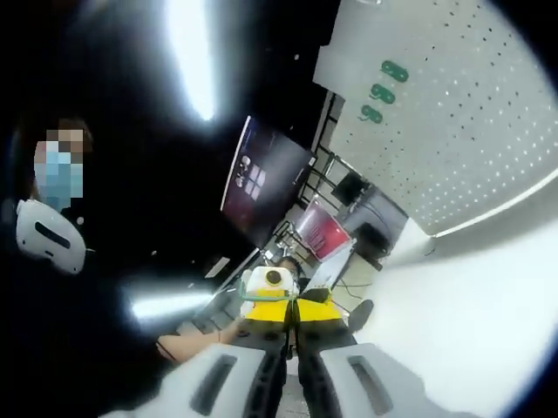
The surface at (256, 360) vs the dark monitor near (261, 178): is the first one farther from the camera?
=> no
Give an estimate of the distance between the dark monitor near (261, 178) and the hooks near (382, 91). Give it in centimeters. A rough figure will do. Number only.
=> 62
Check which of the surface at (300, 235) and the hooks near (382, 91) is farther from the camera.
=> surface at (300, 235)
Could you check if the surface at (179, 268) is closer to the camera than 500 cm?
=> yes
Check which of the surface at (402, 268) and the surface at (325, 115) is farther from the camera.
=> surface at (325, 115)
